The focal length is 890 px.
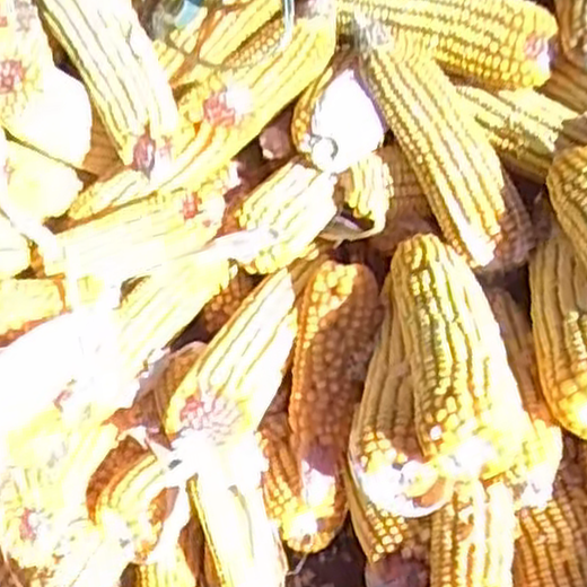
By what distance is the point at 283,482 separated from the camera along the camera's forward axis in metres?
0.60

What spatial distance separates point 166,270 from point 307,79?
16.9 cm

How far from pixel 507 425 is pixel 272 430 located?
219mm

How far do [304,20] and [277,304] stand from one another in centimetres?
19.3

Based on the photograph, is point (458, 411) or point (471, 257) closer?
point (458, 411)

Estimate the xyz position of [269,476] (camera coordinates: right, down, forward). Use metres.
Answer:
(-0.017, 0.129, 0.623)

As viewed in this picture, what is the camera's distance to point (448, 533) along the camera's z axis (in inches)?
20.47

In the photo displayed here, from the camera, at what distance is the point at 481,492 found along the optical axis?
528mm

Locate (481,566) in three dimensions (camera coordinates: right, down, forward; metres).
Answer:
(0.105, 0.152, 0.496)

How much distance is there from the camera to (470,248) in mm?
582

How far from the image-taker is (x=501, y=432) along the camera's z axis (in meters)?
0.46

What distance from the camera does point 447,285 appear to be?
0.54 meters

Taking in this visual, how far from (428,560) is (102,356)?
0.26 metres

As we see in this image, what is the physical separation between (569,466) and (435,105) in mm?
246

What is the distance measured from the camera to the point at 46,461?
0.57 m

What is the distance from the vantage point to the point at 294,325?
0.61m

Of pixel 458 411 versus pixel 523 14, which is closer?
pixel 458 411

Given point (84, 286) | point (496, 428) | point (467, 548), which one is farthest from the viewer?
point (84, 286)

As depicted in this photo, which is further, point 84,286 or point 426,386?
point 84,286

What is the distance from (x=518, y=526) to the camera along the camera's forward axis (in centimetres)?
54.7

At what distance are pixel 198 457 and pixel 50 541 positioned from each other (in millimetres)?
160

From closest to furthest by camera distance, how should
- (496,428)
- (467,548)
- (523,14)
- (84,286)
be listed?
(496,428) → (467,548) → (523,14) → (84,286)

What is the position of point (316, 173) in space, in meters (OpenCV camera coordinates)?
(0.017, -0.087, 0.649)
